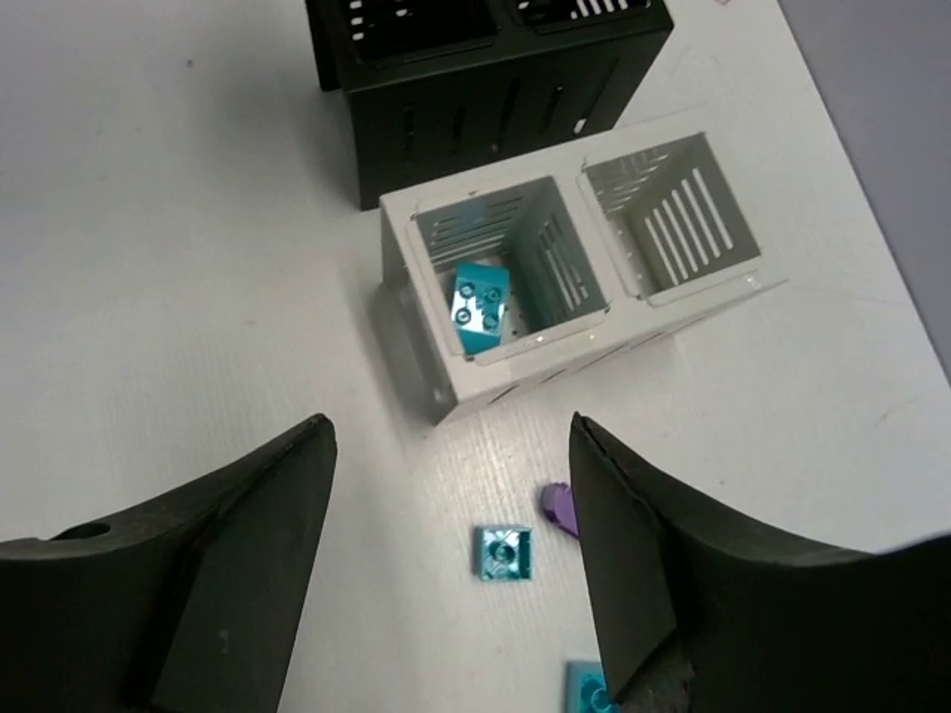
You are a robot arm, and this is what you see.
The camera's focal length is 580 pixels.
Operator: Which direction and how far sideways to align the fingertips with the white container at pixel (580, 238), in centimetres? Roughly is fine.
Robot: 6 right
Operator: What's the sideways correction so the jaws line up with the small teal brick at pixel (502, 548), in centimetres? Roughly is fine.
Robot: 2 right
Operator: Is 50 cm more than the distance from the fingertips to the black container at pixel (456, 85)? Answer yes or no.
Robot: yes
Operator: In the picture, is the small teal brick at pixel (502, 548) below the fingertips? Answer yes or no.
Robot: yes
